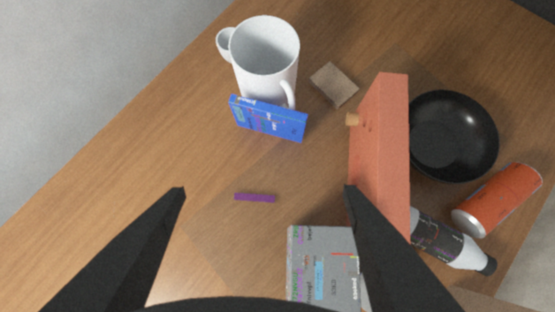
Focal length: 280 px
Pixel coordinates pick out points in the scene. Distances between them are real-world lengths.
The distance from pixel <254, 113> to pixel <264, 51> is 12.6cm.
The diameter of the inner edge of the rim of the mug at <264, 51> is 9.4cm.
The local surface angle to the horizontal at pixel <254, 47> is 90 deg.
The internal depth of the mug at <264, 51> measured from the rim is 12.8cm.
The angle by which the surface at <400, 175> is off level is 0 deg.
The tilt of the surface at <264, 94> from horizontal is 90 deg.
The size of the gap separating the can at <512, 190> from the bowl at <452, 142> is 1.9cm.
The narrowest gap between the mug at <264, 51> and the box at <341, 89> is 2.8cm.
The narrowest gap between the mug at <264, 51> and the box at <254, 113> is 1.0cm.
